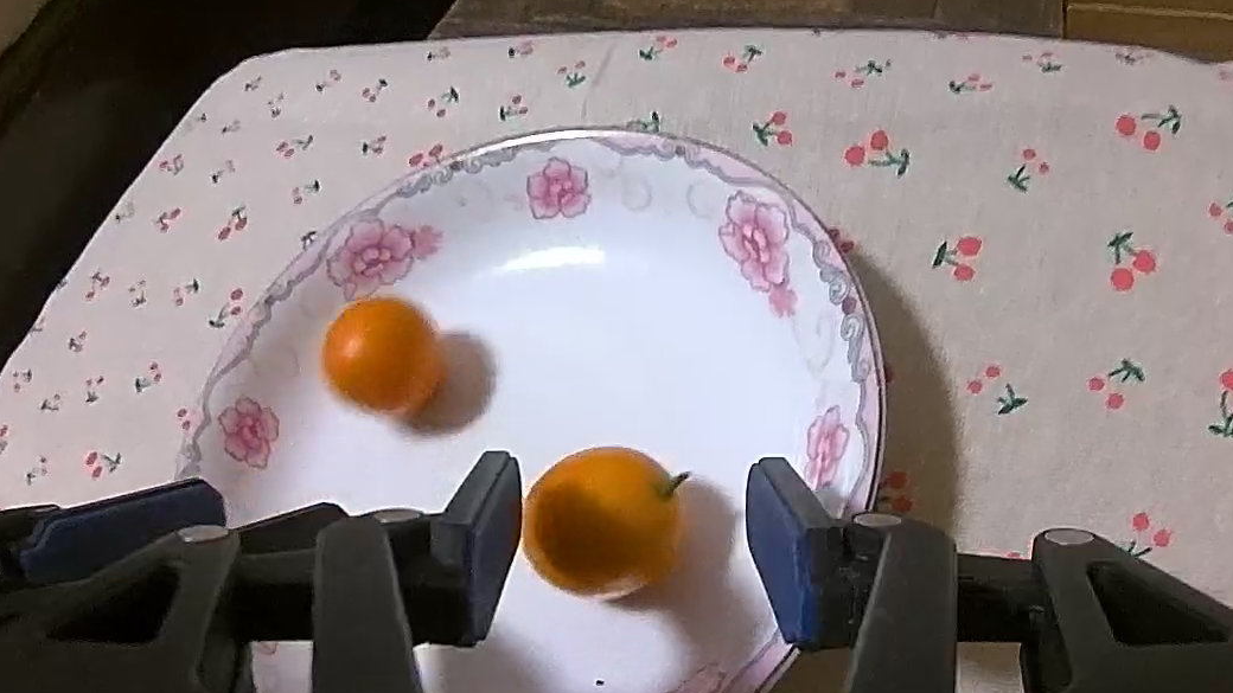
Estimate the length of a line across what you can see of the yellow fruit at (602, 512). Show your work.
Physical size ≈ 2.5 cm
Edge pixels: (594, 596), (609, 448)
Size in the image = √((609 − 594)² + (596 − 448)²) = 149 px
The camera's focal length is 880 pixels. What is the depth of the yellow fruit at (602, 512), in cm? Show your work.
Distance from the camera = focal length × physical size / size in the image = 880 × 2.5 / 149 = 14.8 cm
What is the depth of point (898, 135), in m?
0.250
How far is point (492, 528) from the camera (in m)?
0.116
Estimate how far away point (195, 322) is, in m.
0.309
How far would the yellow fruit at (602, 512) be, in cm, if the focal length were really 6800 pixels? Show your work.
Distance from the camera = focal length × physical size / size in the image = 6800 × 2.5 / 149 = 114.1 cm
